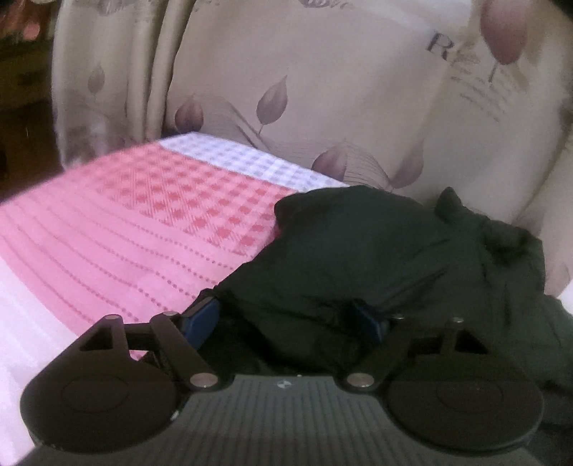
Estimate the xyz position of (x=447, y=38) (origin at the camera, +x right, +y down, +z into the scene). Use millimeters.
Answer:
(248, -311, 262)

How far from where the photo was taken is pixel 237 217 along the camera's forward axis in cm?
27.2

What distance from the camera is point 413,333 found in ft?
0.270

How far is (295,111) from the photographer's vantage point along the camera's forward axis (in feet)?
1.376

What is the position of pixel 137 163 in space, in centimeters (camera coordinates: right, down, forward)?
(-19.9, -10.4, 30.7)

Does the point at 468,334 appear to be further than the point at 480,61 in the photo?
No

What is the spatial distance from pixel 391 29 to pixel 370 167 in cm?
24.1

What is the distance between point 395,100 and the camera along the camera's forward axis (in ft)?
1.142

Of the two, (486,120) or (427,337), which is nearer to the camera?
(427,337)

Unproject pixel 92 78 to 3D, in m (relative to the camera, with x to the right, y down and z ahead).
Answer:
(-0.503, -0.424, 0.457)

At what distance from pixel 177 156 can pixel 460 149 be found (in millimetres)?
426

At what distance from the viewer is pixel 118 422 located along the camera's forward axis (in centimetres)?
3.9

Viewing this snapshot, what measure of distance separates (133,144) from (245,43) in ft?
0.962

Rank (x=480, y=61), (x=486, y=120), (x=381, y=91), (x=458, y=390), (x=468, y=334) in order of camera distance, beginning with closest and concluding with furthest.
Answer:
(x=458, y=390), (x=468, y=334), (x=480, y=61), (x=486, y=120), (x=381, y=91)

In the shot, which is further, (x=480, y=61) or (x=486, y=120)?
(x=486, y=120)

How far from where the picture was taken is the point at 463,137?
309mm

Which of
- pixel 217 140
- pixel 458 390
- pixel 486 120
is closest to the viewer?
pixel 458 390

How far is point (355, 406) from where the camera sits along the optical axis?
5.1 cm

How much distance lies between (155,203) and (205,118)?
287 mm

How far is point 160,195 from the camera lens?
0.264 m

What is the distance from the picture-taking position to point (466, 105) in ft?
0.899

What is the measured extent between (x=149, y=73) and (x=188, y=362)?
0.512 metres

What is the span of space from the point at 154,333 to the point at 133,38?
0.542m
